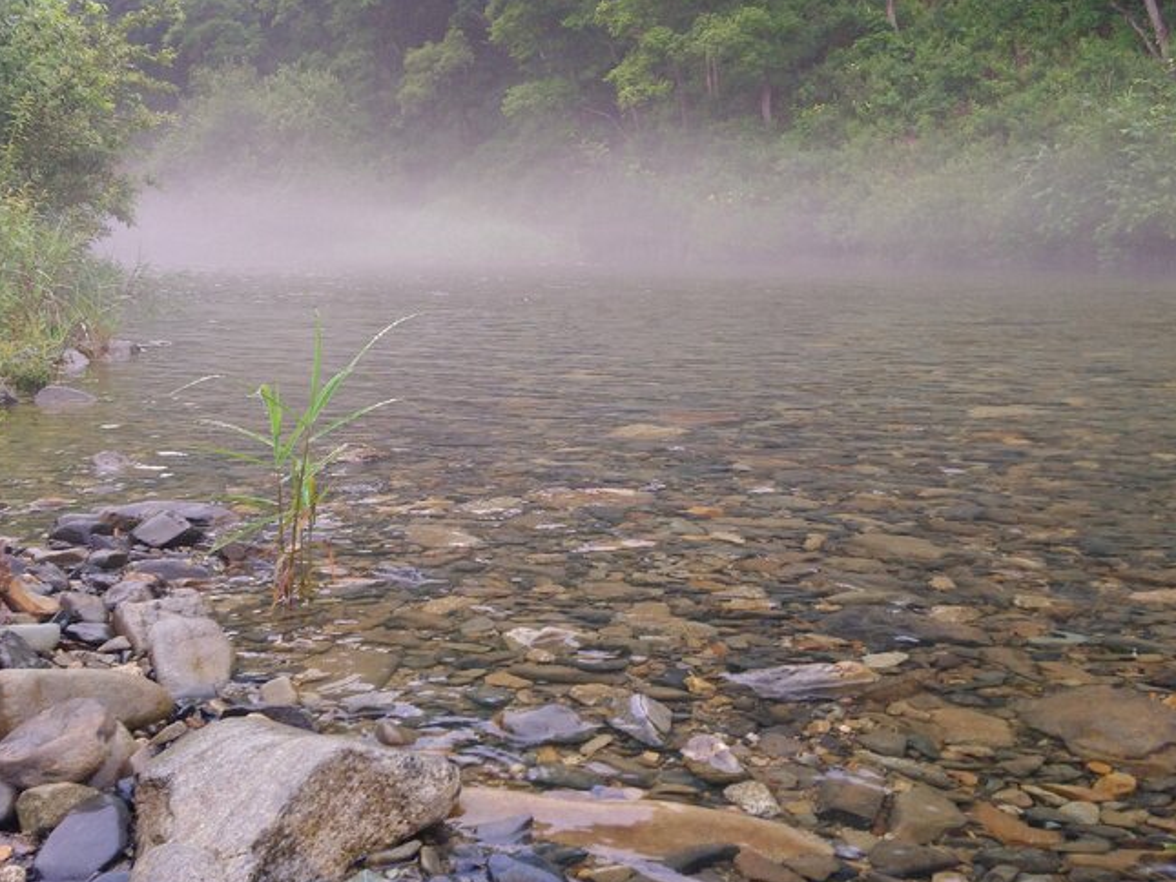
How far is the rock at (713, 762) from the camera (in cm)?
254.5
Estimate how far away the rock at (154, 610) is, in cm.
325.0
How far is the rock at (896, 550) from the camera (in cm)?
404.3
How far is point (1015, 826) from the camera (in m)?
2.246
